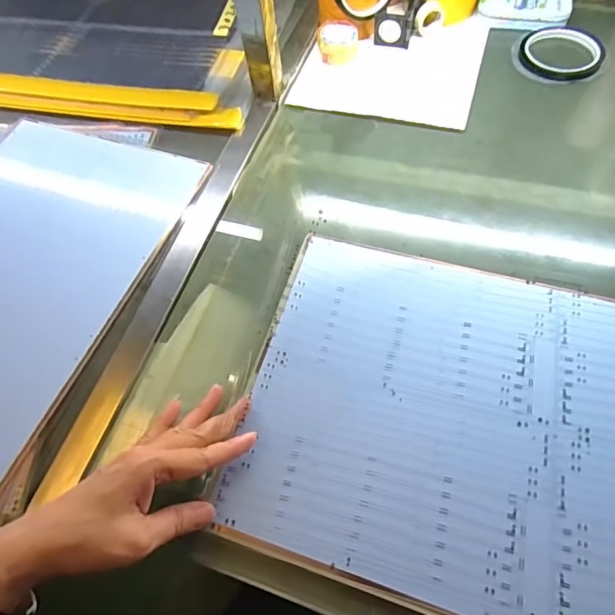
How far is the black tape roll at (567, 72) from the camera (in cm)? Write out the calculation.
Endpoints: (517, 54), (605, 54)
True span ≈ 10.4 cm
Span in the image = 605 − 517 = 88 px
Focal length ≈ 450 px
Depth = focal length × true span ÷ span in the image = 450 × 10.4 ÷ 88 = 53.2 cm
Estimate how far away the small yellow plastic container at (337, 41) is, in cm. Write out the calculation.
Endpoints: (337, 22), (337, 65)
True span ≈ 5.3 cm
Span in the image = 65 − 22 = 43 px
Depth = focal length × true span ÷ span in the image = 450 × 5.3 ÷ 43 = 55.5 cm
